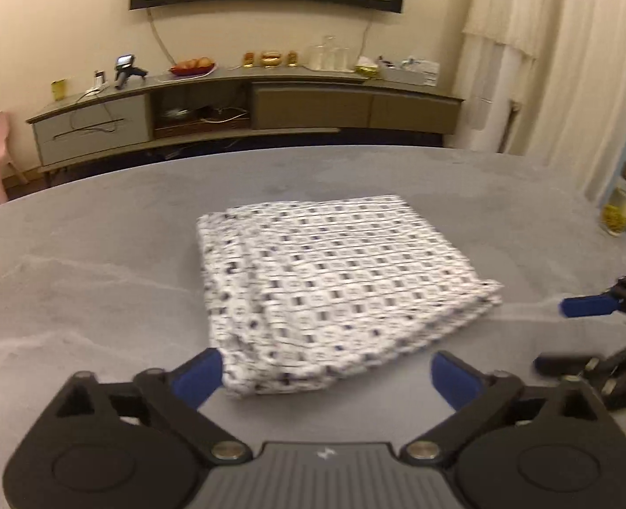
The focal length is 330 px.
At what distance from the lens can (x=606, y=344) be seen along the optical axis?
0.260 m

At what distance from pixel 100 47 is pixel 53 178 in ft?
2.397

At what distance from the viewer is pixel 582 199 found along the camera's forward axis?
1.891 ft

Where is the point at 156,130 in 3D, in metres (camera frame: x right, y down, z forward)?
(-0.738, -0.594, 1.360)

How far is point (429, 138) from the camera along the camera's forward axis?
177.4 cm

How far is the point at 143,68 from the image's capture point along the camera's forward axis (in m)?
1.371

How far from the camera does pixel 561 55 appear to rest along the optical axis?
119.3 cm

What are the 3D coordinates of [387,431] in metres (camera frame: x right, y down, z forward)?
(0.052, 0.123, 0.203)

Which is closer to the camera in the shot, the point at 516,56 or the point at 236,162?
the point at 236,162

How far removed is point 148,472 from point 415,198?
1.488ft

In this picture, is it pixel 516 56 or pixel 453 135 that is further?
pixel 453 135

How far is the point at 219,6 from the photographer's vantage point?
1282 millimetres

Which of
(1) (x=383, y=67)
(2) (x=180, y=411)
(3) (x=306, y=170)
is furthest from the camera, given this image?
(1) (x=383, y=67)

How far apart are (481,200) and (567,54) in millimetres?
1685

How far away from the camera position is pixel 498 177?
56.3cm

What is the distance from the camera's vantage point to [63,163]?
1228 mm

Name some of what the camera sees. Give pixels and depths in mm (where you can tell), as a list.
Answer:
- counter (83, 265): 294 mm
- folded cloth (325, 287)

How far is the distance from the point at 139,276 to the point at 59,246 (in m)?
0.138
